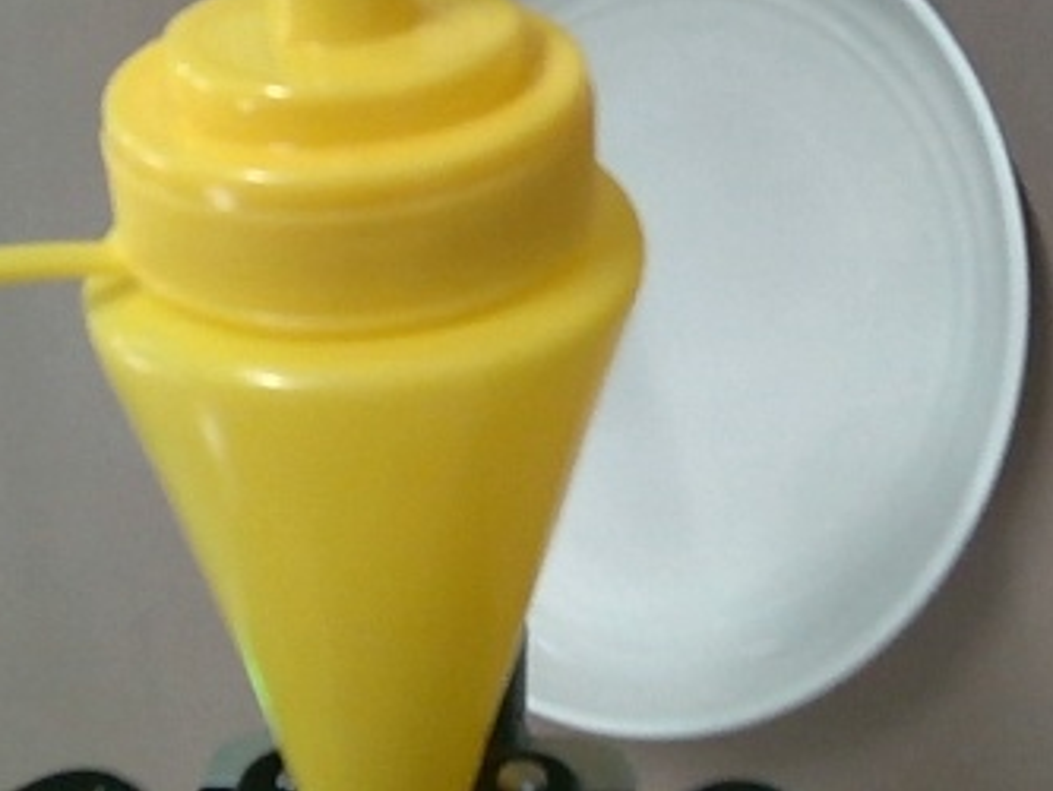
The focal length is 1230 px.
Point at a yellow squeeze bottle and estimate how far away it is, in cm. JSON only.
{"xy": [365, 308], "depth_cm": 8.6}
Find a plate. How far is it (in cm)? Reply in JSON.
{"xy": [792, 457], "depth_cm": 27.9}
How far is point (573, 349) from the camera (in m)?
0.092
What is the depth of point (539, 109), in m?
0.090
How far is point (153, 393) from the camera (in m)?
0.090
